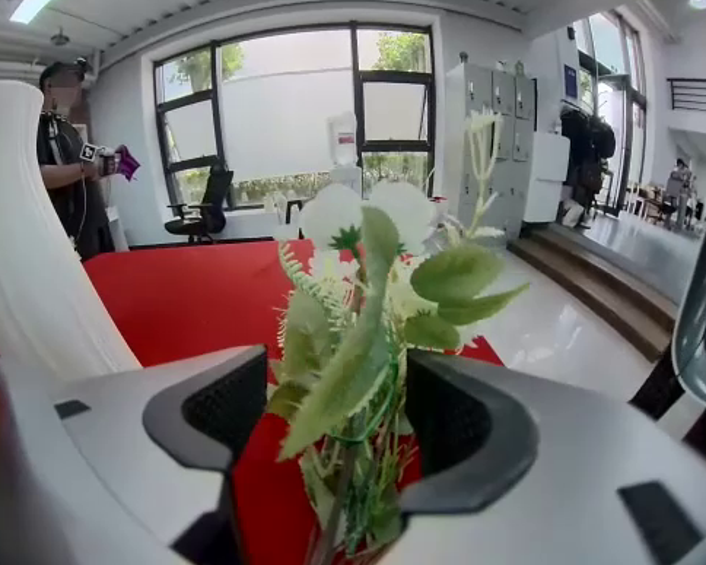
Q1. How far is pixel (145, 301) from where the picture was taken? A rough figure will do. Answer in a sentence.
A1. Pixel (145, 301) appears at a camera distance of 10 inches.

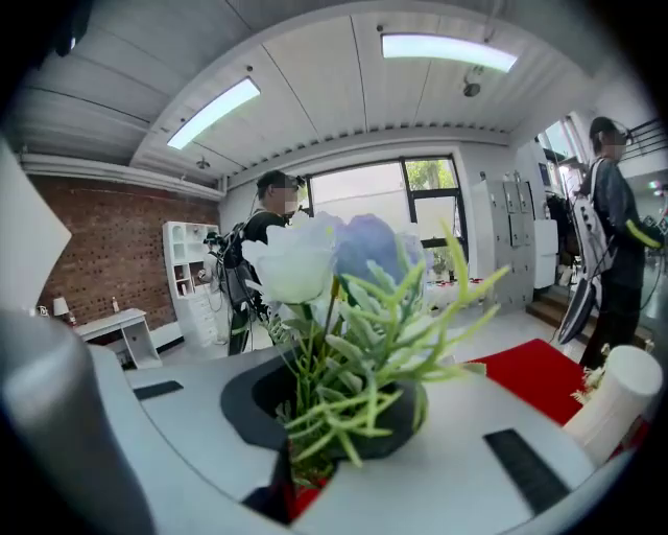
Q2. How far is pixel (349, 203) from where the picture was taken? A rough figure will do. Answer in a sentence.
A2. Pixel (349, 203) appears at a camera distance of 106 inches.

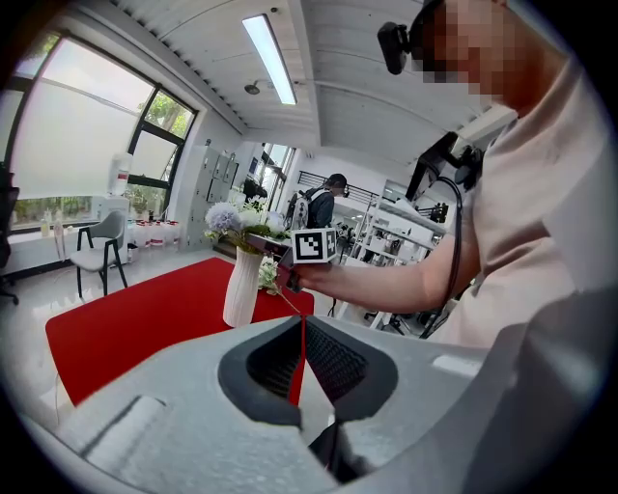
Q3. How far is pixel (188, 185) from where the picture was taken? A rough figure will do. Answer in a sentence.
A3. Pixel (188, 185) appears at a camera distance of 78 inches.

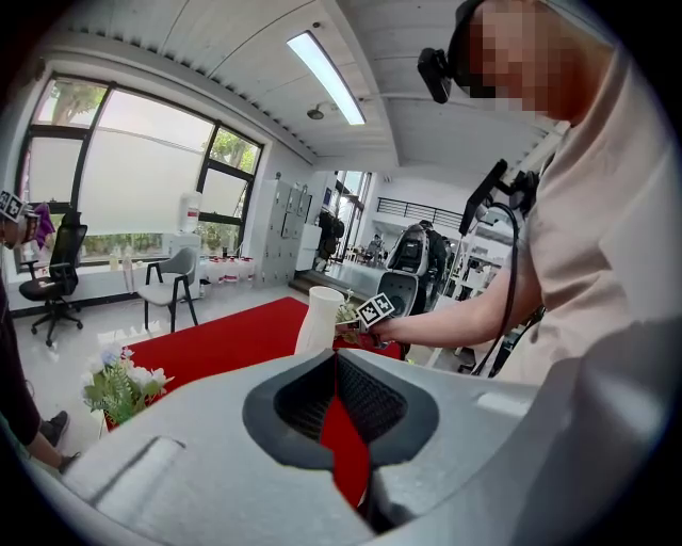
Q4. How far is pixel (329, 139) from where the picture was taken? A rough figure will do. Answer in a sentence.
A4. Pixel (329, 139) appears at a camera distance of 97 inches.

